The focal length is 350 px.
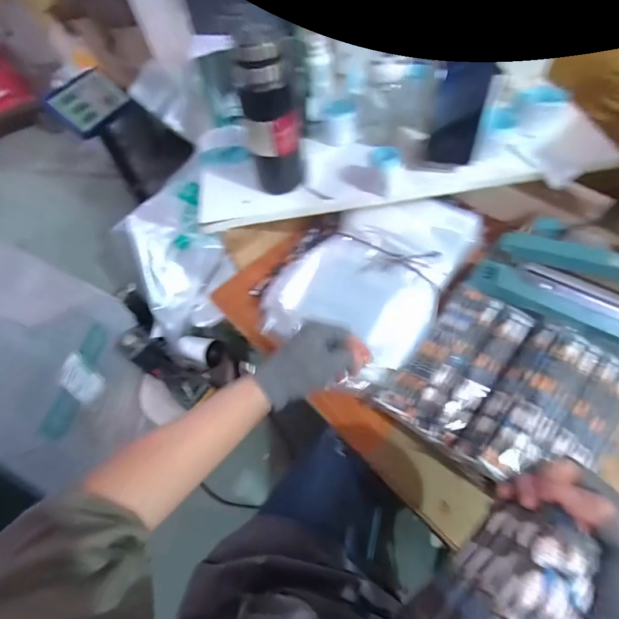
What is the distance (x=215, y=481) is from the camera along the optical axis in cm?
93.4

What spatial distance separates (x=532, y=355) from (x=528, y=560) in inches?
11.36

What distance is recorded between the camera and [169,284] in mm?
956

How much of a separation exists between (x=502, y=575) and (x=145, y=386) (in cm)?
95.2

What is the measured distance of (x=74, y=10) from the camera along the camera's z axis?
1.182 m

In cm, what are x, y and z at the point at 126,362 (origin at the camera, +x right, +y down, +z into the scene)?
(-48.0, 14.0, 92.2)

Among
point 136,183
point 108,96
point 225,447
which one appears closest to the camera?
point 225,447

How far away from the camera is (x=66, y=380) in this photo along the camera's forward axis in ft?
2.271

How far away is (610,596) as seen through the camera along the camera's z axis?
24.3 centimetres

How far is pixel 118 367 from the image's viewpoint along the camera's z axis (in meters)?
0.886

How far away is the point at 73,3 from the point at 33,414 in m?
1.347

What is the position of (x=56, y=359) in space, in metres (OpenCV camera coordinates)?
(-0.482, 0.095, 0.670)

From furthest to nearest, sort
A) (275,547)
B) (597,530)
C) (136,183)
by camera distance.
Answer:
(136,183) > (275,547) > (597,530)

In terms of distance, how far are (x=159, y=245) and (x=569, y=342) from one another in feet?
3.093

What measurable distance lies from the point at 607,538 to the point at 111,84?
154.2 centimetres

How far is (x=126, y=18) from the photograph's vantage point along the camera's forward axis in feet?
3.492

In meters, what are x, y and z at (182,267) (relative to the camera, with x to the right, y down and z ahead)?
(-0.347, -0.115, 0.964)

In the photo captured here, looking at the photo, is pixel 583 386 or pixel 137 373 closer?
pixel 583 386

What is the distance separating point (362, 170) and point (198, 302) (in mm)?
514

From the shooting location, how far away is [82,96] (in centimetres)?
112.8

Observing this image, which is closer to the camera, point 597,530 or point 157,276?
point 597,530

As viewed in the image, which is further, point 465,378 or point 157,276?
point 157,276

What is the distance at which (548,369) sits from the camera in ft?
1.487
